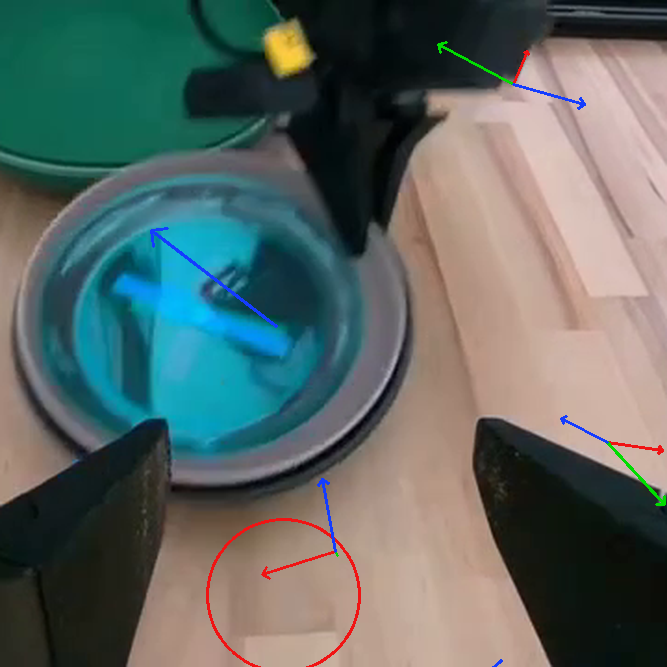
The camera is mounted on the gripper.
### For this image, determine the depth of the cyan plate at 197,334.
11.6 inches

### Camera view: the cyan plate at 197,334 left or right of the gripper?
left

